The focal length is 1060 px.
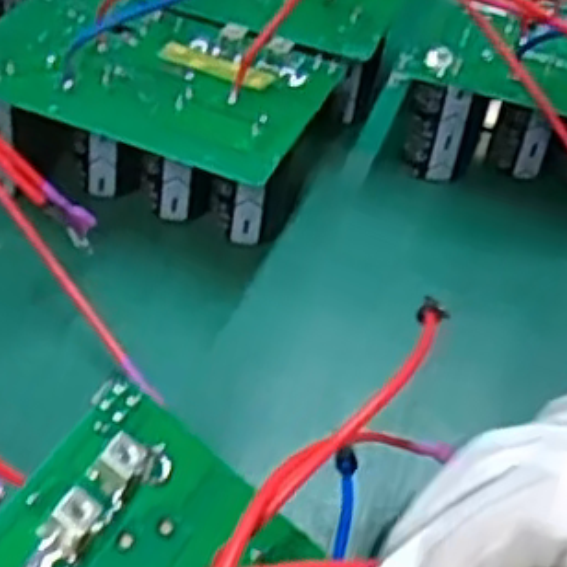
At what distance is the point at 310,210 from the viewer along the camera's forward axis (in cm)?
51.3

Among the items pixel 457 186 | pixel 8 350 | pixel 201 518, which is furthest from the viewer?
pixel 457 186

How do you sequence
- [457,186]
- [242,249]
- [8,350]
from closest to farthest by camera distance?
[8,350] → [242,249] → [457,186]

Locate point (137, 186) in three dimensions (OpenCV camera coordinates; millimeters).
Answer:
(-68, -45, 498)

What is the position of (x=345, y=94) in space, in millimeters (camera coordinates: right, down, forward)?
(32, -99, 573)

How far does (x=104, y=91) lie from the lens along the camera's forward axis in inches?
18.46

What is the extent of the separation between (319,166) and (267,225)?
0.054 metres

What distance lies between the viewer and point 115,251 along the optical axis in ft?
1.573

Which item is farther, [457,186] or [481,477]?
[457,186]

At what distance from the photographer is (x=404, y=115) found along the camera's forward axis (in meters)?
0.532

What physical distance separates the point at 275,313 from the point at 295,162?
0.276ft

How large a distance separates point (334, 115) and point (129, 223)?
0.463 feet

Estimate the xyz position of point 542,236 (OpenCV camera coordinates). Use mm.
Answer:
(125, -22, 526)

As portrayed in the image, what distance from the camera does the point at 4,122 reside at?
1.522 feet

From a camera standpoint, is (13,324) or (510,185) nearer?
(13,324)

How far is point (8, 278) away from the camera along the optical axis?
0.453 metres

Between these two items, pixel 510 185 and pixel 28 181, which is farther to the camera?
pixel 510 185

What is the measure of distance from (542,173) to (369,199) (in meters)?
0.094

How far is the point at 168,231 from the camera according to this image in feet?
1.618

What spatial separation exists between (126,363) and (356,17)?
0.232 m

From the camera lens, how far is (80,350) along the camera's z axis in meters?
0.435

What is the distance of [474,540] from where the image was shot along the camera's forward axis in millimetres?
208

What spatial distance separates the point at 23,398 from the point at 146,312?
0.073 m
